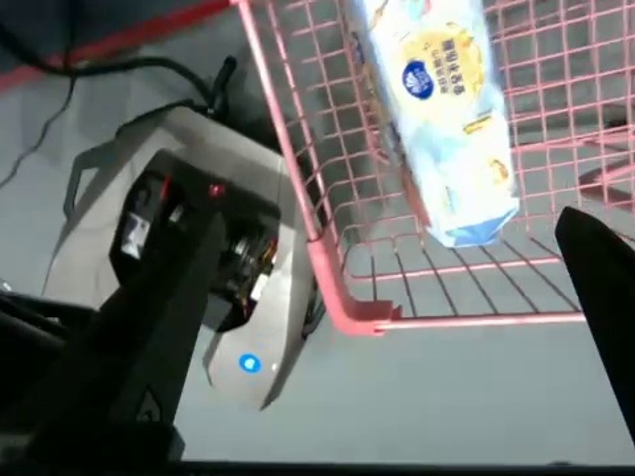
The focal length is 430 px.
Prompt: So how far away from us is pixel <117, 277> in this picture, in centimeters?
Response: approx. 104.4 centimeters

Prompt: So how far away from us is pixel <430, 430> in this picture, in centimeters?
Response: approx. 120.7 centimeters

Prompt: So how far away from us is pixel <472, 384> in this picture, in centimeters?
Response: approx. 110.3 centimeters

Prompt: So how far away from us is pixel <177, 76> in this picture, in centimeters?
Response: approx. 104.0 centimeters

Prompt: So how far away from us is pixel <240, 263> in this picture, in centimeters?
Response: approx. 94.4 centimeters

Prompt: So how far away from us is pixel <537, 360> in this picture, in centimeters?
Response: approx. 102.1 centimeters

